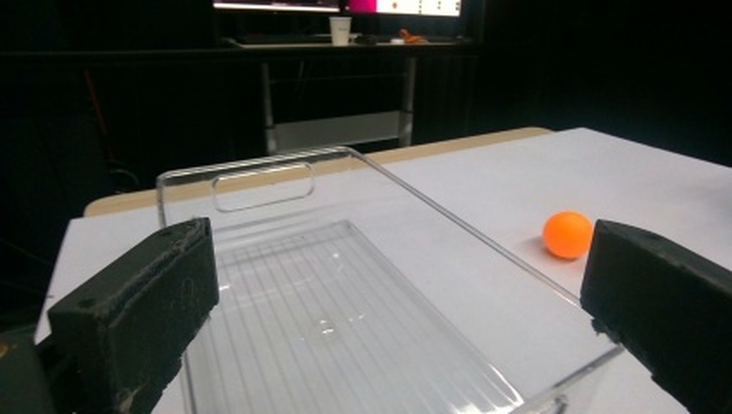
Could you tell me how far apart pixel [290, 328] and pixel [655, 126] really are? No need to be exact. Reply in plain English.
=> Looks like 0.95 m.
Pixel [492, 338] and pixel [584, 43]: how much farther off is the second one? No need to be exact. Reply in plain English.
=> My estimate is 0.83 m.
Need depth of pixel [237, 332] from the camera. No need to be exact. Reply in plain English.
=> That's 0.25 m.
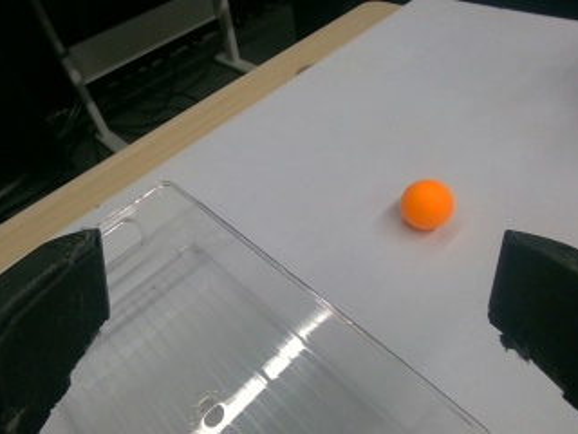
Could you tell me how far apart pixel [24, 228] and pixel [150, 55] really are? No need to be exact. Reply in plain English.
=> Looks like 2.04 m.
Need depth of pixel [102, 308] from the camera. No need to be exact. Reply in plain English.
=> That's 0.08 m.
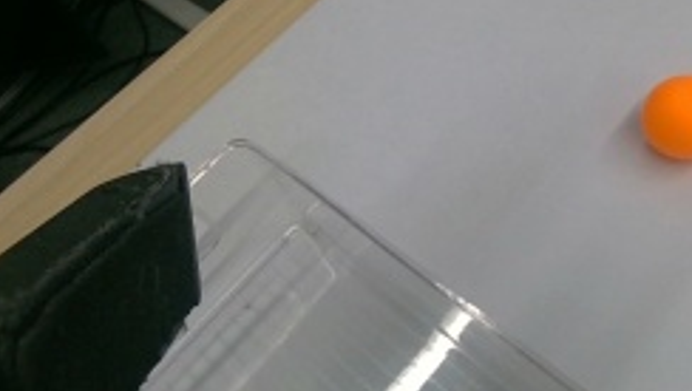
Could you tell me how far apart pixel [412, 43] and pixel [299, 233] really are? No need to be exact. Reply in plain English.
=> Looks like 0.14 m.
Need depth of pixel [273, 92] from the camera. No need to be exact. Reply in plain English.
=> That's 0.41 m.
